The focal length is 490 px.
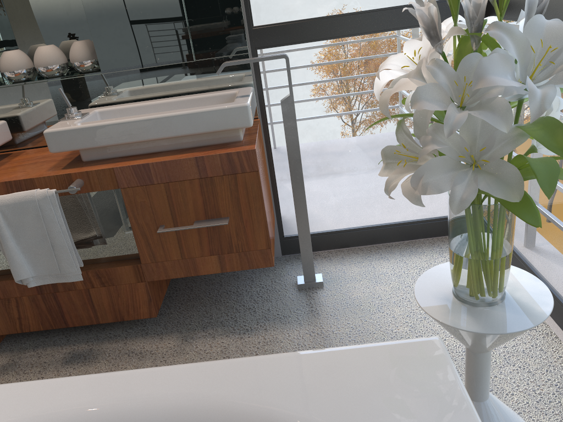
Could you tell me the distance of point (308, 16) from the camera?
421 centimetres

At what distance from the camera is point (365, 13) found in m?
1.99

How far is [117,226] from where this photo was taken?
1877 millimetres

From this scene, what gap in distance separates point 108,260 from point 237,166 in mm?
670

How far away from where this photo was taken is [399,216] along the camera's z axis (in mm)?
7036

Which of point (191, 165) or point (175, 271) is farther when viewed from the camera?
point (175, 271)

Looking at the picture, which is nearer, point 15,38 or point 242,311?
point 242,311

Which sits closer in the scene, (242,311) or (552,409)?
(552,409)

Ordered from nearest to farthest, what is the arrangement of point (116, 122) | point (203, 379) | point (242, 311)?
point (203, 379) → point (116, 122) → point (242, 311)

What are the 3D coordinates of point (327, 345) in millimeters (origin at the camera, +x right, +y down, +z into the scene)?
(169, 510, 1777)

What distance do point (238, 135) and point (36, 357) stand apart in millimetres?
1195

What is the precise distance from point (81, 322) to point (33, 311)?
0.19m

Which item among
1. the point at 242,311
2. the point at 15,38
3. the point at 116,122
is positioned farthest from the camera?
the point at 15,38

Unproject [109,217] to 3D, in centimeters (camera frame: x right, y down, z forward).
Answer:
(-66, 4, 186)

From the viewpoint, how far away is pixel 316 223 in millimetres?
6681

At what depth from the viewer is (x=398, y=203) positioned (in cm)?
700

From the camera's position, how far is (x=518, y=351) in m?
1.63

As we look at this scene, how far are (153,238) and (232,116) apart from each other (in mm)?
553

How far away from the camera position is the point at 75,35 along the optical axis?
7.21 ft

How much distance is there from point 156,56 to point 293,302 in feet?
3.84

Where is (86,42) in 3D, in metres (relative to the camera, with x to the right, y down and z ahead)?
(-0.83, -0.69, 2.06)

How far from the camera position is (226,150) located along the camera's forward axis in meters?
1.74

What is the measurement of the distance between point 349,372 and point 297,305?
109cm
